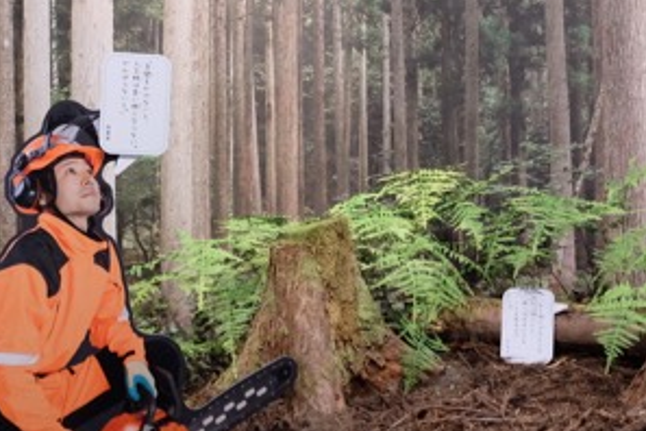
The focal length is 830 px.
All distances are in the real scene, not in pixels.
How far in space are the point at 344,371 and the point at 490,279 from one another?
3.18 ft

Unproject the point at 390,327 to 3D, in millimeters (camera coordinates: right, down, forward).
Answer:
(282, 459, 3393)

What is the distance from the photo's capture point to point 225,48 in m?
3.78

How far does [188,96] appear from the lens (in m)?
3.41

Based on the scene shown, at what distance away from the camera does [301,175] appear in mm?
3926

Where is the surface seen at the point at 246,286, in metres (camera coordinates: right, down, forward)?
(-0.29, 0.27, 3.31)

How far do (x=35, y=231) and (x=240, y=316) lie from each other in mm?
995

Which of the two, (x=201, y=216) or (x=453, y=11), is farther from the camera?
(x=453, y=11)

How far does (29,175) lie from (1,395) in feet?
2.03

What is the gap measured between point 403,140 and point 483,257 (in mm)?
853

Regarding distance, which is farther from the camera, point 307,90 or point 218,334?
point 307,90

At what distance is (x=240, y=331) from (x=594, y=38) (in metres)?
3.06

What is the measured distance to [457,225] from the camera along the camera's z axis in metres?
3.56

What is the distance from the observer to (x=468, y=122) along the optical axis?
446 cm

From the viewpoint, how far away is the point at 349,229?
3170 millimetres

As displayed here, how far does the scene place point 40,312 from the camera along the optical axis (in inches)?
94.9

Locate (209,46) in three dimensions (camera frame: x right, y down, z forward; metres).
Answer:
(-0.48, -0.73, 3.66)

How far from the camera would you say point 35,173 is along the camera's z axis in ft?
8.28

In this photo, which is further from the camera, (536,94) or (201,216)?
(536,94)

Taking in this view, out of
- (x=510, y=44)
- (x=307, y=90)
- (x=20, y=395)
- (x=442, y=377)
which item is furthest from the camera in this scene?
(x=510, y=44)

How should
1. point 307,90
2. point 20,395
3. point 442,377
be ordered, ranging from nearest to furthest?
point 20,395 → point 442,377 → point 307,90

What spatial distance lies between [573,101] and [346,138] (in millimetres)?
1637

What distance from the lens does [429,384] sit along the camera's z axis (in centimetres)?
319
